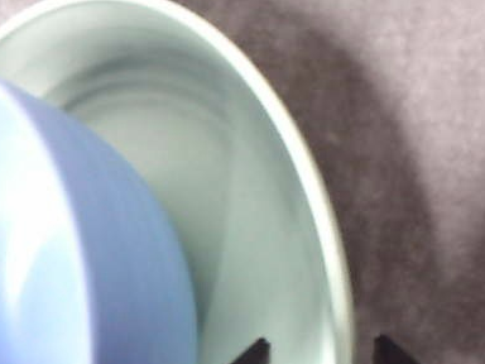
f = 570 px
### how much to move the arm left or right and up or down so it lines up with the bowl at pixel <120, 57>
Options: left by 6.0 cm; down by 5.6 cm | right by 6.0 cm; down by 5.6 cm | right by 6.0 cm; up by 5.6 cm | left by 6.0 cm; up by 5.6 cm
left by 6.0 cm; up by 5.6 cm

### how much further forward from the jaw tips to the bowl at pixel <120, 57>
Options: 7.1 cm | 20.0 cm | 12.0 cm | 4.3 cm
7.1 cm

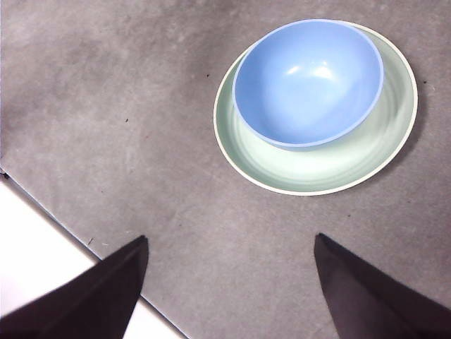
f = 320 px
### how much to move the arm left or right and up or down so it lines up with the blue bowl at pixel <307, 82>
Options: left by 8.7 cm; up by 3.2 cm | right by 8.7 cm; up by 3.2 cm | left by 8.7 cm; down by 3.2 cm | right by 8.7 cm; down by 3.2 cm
right by 8.7 cm; up by 3.2 cm

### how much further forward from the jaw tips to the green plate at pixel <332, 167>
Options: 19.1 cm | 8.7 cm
19.1 cm

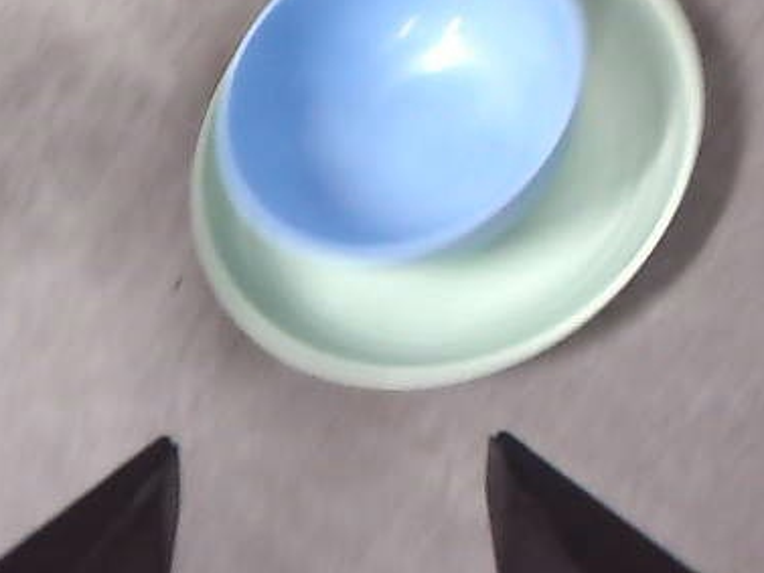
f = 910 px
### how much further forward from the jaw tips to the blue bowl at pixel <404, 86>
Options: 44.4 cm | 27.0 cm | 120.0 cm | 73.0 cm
27.0 cm

